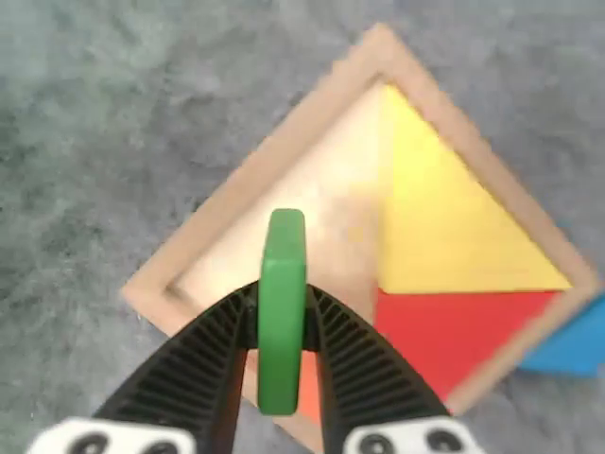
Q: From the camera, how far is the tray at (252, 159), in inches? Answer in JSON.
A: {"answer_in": 5.8}
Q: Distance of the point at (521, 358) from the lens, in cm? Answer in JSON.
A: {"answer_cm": 17.0}
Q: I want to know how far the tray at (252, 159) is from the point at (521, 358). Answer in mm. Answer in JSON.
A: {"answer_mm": 130}
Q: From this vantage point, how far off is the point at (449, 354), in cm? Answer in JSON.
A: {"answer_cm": 16.5}
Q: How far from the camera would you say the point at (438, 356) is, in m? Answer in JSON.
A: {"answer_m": 0.164}
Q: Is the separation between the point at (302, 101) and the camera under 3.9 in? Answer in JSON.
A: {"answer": false}
